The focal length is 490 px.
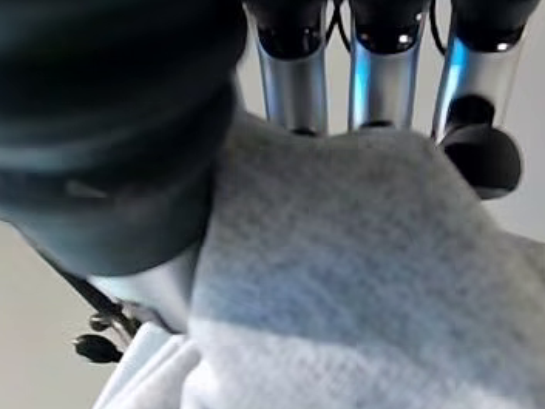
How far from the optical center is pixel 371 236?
0.07 meters

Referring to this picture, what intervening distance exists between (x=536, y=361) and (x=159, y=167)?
57 millimetres

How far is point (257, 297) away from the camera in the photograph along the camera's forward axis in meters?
0.08

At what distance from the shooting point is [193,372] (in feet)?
0.26

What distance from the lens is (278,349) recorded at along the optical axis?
75mm

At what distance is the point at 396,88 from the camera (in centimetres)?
13.2

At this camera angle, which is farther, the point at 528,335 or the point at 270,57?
the point at 270,57

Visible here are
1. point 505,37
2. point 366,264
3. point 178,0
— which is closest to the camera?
point 178,0

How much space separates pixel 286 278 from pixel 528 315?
3.7 centimetres

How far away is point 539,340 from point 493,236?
0.02 m

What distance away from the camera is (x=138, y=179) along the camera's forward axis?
65 millimetres

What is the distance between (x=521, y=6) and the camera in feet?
0.29

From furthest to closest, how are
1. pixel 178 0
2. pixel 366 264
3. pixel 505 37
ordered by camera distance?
pixel 505 37 > pixel 366 264 > pixel 178 0

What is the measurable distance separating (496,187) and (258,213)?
6.0 centimetres

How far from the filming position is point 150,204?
6.8 cm

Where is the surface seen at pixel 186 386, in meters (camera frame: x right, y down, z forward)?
(-0.014, 0.029, 0.079)

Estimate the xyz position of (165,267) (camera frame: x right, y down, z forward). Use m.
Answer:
(-0.017, 0.010, 0.079)

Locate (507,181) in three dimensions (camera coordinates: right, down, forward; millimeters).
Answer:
(54, -5, 107)

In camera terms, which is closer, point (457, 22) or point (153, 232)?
point (153, 232)

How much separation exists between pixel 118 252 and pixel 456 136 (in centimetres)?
8.1

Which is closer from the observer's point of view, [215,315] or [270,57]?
[215,315]

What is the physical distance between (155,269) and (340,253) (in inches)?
1.15

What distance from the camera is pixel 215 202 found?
80mm
